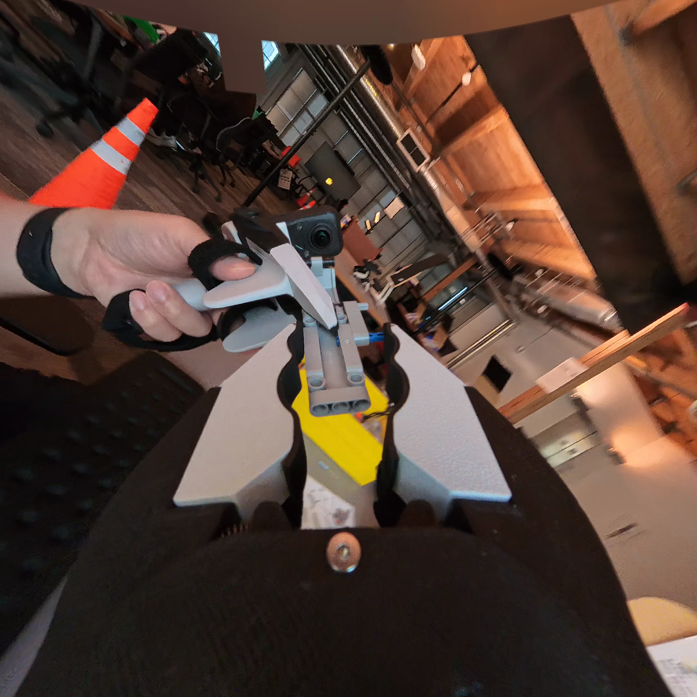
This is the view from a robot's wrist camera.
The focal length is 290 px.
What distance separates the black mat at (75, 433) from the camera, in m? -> Roughly 0.259 meters from the viewpoint.
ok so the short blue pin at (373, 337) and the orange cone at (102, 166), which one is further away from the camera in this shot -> I think the orange cone.
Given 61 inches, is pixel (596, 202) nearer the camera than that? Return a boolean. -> False
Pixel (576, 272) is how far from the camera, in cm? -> Close to 442.7 centimeters.
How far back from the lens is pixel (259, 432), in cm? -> 7.7 centimeters from the camera.
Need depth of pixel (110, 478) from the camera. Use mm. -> Roughly 257 millimeters from the viewpoint.
